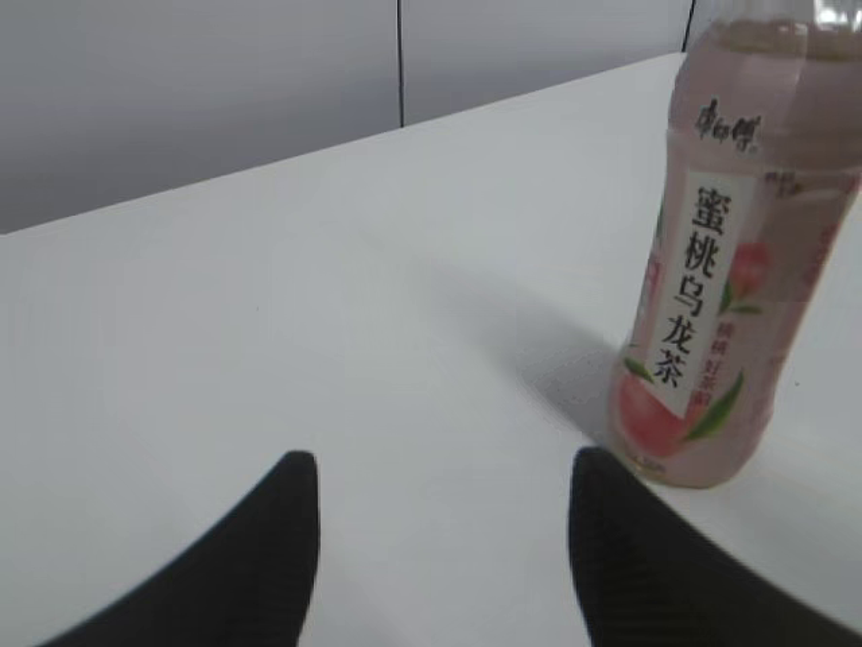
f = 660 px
Query: To center the gripper on the bottle, go left or right?
Result: Right
Query: Please tell me the depth of the bottle as seen from the camera. I need it in inches.
Result: Approximately 9 inches
